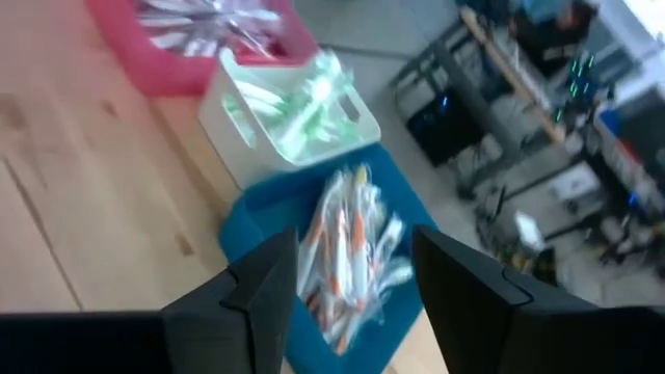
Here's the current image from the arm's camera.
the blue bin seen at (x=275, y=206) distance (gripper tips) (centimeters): 27.2
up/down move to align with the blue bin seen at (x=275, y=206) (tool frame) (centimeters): 9.6 down
